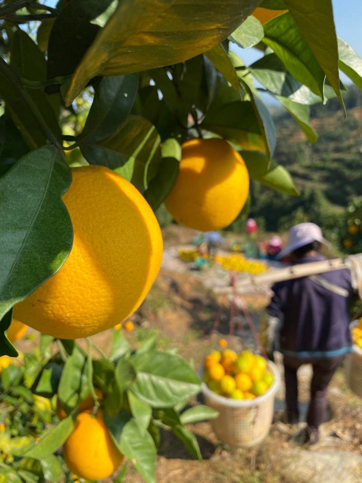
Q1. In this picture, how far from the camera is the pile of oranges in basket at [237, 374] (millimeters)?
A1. 4356 millimeters

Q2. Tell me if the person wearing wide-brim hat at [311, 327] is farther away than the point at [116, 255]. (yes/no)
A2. yes

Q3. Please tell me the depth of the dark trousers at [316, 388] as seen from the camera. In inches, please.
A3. 172.3 inches

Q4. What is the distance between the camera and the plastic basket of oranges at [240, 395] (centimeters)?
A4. 422.7 centimeters

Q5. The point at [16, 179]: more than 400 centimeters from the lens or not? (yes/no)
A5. no

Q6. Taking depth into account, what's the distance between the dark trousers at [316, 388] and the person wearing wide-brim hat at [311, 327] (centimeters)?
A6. 49.5 centimeters

